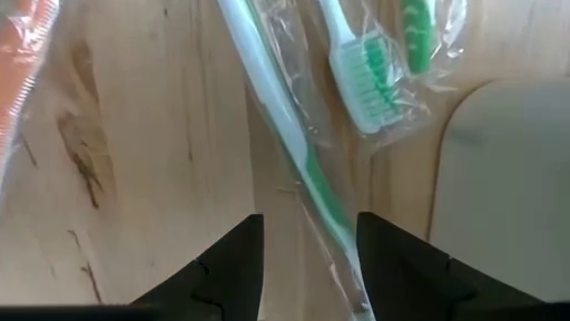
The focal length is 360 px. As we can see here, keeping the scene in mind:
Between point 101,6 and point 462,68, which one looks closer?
point 101,6

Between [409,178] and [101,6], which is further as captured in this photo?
[409,178]

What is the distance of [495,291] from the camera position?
0.198ft

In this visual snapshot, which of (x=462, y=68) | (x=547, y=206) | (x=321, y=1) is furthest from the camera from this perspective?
(x=462, y=68)

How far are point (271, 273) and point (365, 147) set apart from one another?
5.8 centimetres

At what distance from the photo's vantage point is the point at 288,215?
13.0 cm

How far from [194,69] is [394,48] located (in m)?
0.067

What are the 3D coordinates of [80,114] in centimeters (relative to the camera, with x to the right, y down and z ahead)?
(-6.0, -1.4, 10.4)

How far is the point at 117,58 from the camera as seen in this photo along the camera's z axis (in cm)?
10.3

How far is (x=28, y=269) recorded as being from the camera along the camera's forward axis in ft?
0.365

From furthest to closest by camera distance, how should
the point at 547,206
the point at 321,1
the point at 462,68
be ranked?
1. the point at 462,68
2. the point at 321,1
3. the point at 547,206

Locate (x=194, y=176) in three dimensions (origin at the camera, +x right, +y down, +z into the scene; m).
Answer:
(-0.030, 0.005, 0.118)

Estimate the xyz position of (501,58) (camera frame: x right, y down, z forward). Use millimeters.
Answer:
(82, -38, 135)

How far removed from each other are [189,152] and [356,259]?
0.075m

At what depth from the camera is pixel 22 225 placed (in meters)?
0.108

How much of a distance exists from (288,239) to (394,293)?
0.058 m

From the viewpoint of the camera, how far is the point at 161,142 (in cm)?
11.2

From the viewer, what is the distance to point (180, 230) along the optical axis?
0.397 ft

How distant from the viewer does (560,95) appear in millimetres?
101

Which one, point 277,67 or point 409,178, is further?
point 409,178

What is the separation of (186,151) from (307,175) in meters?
0.042

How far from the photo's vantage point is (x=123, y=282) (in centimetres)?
12.0

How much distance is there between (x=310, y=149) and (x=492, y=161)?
56mm
